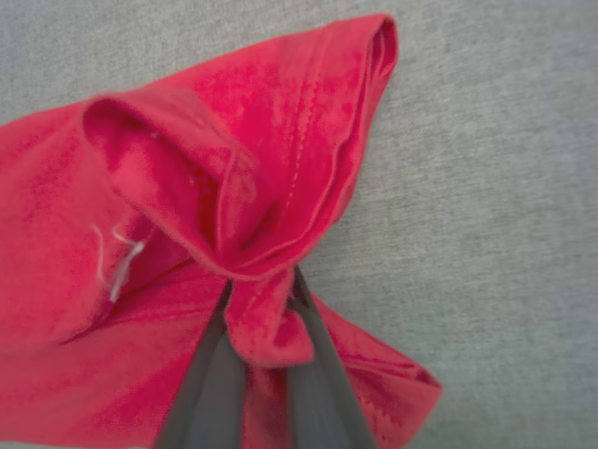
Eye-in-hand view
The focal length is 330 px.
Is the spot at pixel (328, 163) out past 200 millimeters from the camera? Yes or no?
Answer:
No
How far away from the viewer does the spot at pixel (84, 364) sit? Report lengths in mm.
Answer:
Around 125 millimeters.
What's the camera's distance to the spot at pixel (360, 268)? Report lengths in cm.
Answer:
Maybe 11.2 centimeters.
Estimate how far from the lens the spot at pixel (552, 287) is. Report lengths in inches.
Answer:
4.1 inches or so.
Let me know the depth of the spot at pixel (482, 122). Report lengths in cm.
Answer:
I'd estimate 10.8 centimeters.
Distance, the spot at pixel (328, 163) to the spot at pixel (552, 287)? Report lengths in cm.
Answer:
Straight line: 7.5 centimeters.
